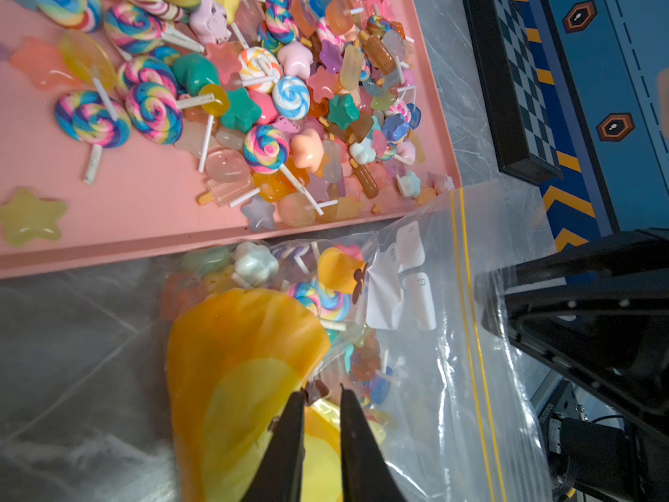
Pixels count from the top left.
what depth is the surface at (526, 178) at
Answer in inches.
about 18.5 in
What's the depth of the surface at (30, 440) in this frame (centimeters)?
about 10.0 cm
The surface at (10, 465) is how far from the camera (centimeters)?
about 9.6 cm
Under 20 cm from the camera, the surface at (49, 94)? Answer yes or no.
yes
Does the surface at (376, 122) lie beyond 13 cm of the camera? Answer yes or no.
yes
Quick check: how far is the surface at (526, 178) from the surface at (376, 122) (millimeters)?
about 365 mm
